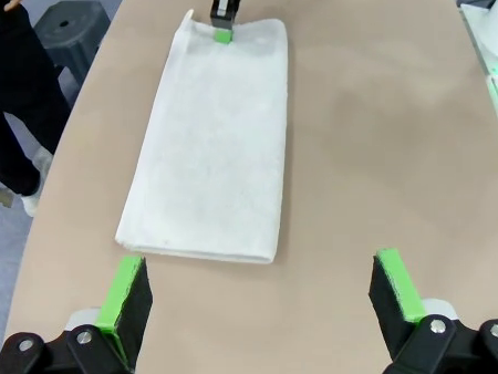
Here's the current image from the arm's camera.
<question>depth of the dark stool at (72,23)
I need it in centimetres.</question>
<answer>around 129.7 centimetres</answer>
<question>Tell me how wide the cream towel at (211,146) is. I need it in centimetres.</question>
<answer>around 17.1 centimetres</answer>
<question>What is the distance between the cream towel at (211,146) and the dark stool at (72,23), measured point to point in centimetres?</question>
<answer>around 112.9 centimetres</answer>
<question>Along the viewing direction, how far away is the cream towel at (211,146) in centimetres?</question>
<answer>around 47.6 centimetres</answer>
